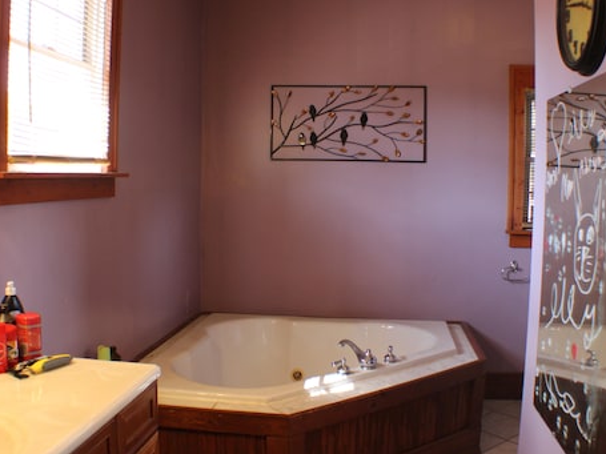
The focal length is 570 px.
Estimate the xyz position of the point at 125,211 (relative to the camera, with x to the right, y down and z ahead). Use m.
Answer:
(-0.82, -0.07, 2.67)

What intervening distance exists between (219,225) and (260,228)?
27cm

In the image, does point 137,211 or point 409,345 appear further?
point 409,345

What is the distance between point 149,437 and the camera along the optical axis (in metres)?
1.67

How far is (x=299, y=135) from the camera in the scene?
12.1 ft

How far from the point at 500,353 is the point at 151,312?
225 centimetres

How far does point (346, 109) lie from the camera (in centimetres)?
365

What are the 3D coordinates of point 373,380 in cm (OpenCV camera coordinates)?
(33, 71, 267)

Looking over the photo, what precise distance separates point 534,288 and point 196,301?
231cm

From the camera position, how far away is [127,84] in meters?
2.62

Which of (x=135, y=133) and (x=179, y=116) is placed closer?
(x=135, y=133)

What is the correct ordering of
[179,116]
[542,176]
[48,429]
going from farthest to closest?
[179,116]
[542,176]
[48,429]

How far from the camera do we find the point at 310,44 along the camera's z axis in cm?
366

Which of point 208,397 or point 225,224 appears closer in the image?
point 208,397

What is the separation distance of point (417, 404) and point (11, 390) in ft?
6.11

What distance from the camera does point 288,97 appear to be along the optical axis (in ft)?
12.1

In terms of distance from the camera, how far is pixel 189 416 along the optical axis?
2332 millimetres

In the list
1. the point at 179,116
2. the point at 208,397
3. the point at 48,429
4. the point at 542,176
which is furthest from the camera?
the point at 179,116

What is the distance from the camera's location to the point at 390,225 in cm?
372

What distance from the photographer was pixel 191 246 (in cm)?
362

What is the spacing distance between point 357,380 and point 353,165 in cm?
152

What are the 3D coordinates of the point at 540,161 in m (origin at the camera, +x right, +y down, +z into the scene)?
(0.80, -0.22, 1.93)

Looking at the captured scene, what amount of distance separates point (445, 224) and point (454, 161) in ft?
1.33
